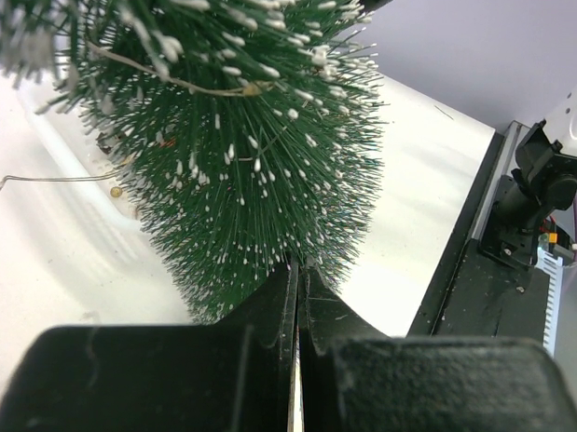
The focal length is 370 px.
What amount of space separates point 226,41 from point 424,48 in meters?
0.788

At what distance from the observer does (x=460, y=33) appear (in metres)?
0.703

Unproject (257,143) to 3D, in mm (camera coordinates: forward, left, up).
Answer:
(118, 10, 23)

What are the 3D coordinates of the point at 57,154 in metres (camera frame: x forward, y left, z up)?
(0.461, 0.292, 0.078)

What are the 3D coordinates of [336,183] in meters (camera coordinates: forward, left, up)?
(0.146, -0.019, 0.013)

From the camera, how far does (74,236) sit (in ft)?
1.331

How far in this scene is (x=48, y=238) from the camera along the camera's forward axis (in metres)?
0.399

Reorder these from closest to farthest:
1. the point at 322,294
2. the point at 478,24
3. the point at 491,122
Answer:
the point at 322,294, the point at 478,24, the point at 491,122

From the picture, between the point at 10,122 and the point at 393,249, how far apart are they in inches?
21.52

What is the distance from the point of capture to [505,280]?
1.525 ft

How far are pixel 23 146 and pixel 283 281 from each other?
1.678 feet

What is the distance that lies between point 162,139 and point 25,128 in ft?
1.606

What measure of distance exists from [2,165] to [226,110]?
47.6 cm

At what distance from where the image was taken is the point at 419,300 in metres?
0.432

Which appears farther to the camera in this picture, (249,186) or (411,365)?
(249,186)

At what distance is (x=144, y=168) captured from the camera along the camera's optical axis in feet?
0.462

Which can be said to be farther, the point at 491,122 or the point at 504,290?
the point at 491,122

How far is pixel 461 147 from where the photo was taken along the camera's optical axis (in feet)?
2.161

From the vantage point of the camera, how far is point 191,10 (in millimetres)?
91

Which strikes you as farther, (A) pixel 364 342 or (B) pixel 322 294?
(B) pixel 322 294

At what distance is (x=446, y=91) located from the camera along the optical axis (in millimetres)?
783

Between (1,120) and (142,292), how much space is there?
34.0 cm

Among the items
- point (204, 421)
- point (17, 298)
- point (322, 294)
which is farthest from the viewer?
point (17, 298)
